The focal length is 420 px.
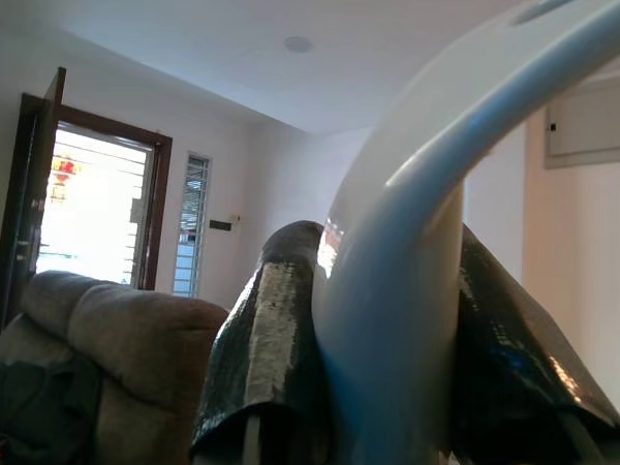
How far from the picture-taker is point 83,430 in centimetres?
82.5

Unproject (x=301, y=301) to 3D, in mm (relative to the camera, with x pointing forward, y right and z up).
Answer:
(63, -1, -10)

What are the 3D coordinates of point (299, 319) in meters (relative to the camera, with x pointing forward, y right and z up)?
(0.061, -0.002, -0.012)

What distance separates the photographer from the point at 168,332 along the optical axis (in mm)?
837

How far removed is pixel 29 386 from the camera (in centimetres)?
85.8

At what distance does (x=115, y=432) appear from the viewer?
0.827m

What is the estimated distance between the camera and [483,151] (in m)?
0.064

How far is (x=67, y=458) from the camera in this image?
30.91 inches

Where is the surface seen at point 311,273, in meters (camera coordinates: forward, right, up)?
(0.066, 0.000, -0.006)

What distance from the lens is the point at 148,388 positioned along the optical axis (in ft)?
2.709

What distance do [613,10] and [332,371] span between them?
0.062m

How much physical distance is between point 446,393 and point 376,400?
0.035 feet

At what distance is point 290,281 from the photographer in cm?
6.5

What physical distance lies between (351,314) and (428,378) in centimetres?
1.5

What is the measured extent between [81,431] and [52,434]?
5.1cm

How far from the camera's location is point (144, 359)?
0.847 metres
